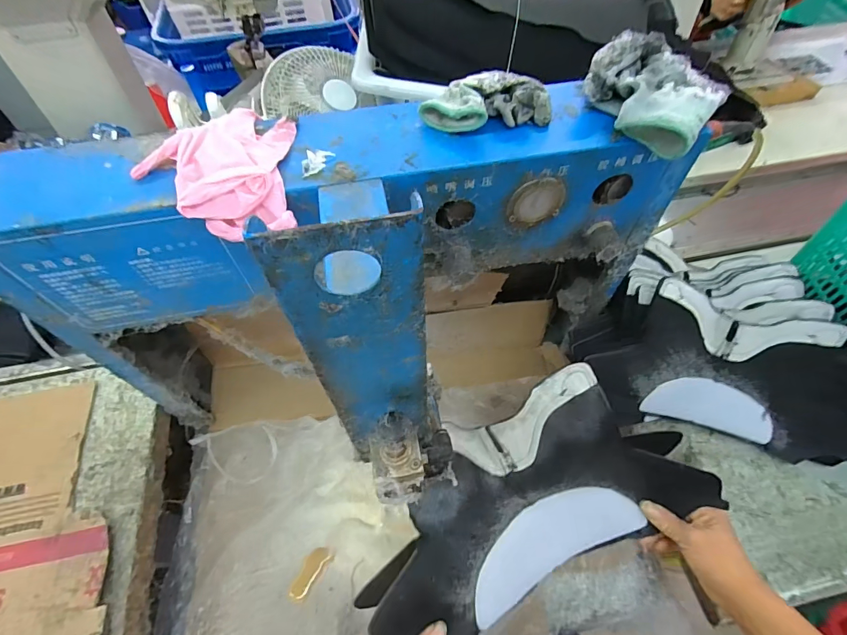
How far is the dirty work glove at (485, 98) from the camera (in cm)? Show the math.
Opposite edges: (419, 108), (550, 98)
Physical span ≈ 12.2 cm
Span in pixels = √((550 − 419)² + (108 − 98)²) = 131 px
Focal length ≈ 410 px
Distance = focal length × physical span ÷ span in pixels = 410 × 12.2 ÷ 131 = 38.2 cm
